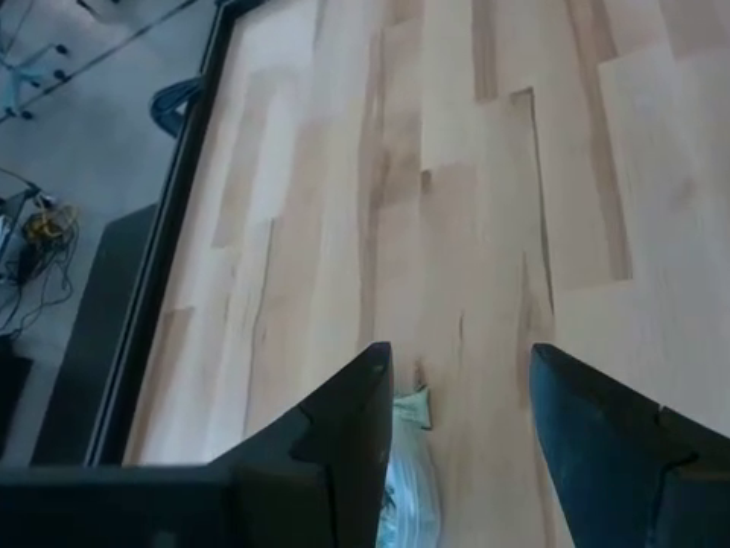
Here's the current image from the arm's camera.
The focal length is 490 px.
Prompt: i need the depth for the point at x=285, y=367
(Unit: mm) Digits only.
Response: 359

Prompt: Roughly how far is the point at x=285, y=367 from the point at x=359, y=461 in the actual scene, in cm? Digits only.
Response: 29.5

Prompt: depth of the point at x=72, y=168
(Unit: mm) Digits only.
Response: 3086

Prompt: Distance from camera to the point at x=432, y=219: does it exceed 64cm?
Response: No

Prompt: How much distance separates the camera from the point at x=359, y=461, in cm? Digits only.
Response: 7.2

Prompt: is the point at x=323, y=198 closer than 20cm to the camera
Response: No

